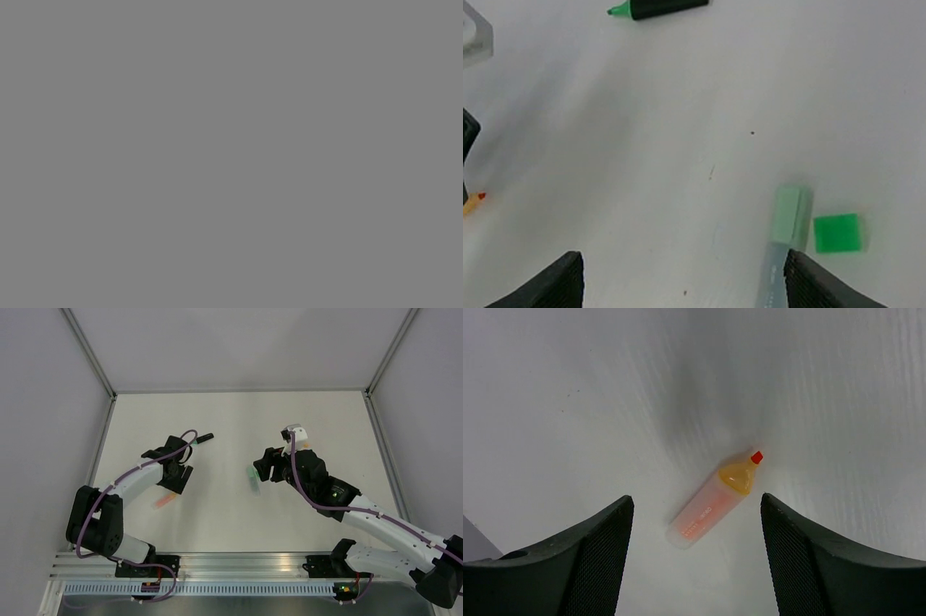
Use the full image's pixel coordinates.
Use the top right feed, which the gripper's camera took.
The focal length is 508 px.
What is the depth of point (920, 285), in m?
0.33
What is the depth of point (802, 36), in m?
0.42
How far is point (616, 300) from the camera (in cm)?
39.4
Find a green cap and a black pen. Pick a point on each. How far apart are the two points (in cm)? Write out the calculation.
Green cap: at (837, 233), depth ≈ 35.0 cm
Black pen: at (667, 2), depth ≈ 46.4 cm
Gap across the image ≈ 23.8 cm
Depth gap = 46.4 - 35.0 = 11.4 cm
Straight-line distance = √(gap across the image² + depth gap²) = √(23.8² + 11.4²) = 26.4 cm
